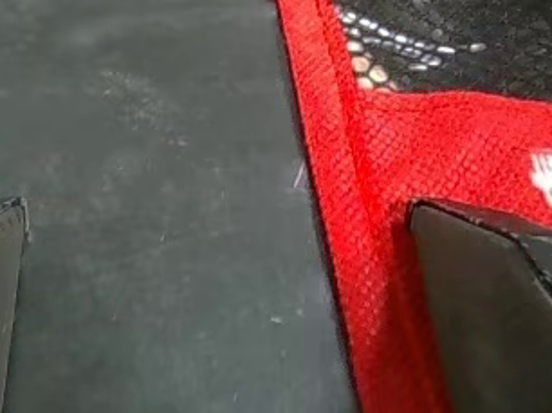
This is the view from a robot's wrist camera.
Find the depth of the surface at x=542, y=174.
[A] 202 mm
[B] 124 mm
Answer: B
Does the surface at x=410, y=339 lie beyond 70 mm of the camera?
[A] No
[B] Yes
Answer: B
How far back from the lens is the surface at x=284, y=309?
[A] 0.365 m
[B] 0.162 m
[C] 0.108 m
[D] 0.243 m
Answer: C
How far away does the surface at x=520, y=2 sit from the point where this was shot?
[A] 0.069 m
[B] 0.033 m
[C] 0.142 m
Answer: C
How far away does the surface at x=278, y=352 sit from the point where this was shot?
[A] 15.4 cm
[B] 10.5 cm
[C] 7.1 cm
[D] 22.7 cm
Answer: B
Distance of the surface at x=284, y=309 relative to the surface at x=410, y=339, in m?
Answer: 0.018 m
